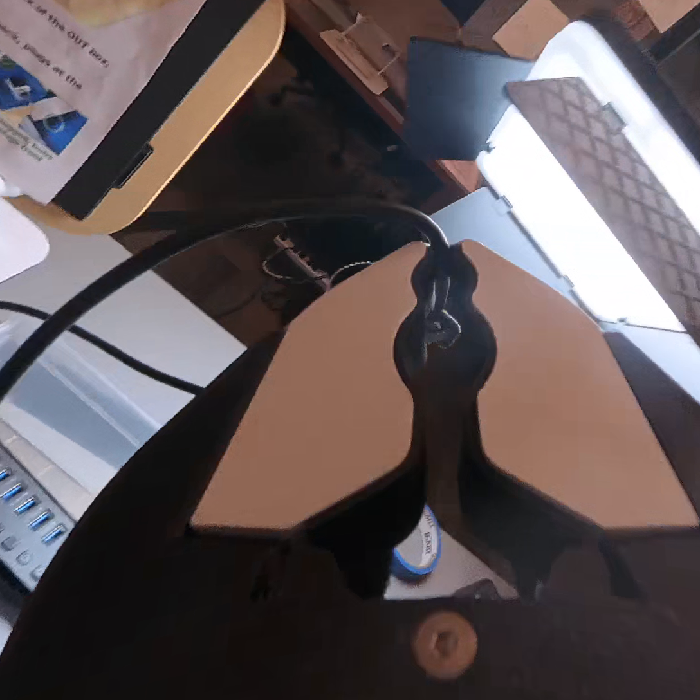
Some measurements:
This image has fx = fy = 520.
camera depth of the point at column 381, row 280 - 110 mm
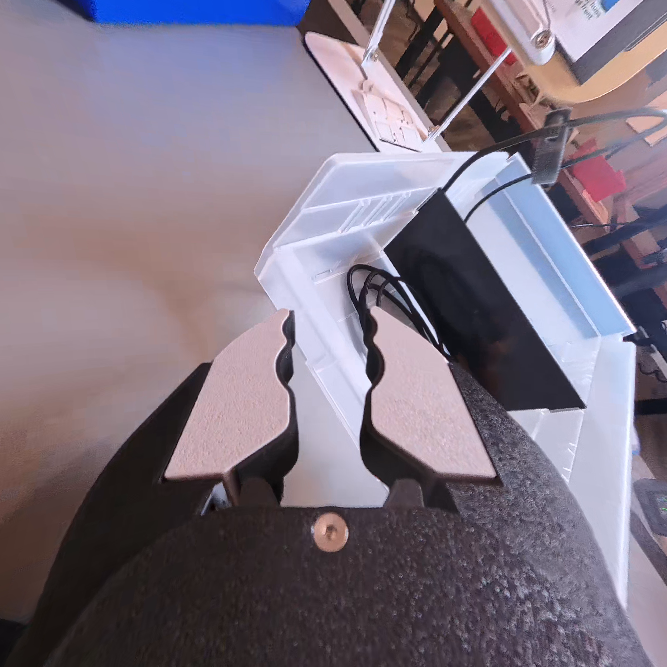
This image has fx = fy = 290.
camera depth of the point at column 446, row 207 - 222 mm
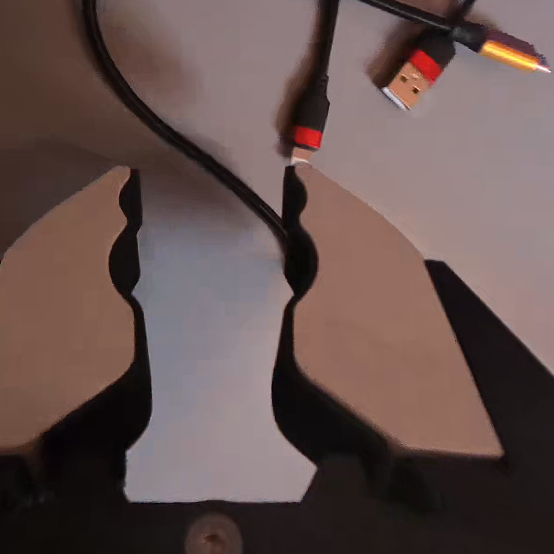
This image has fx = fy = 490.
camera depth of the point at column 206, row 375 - 177 mm
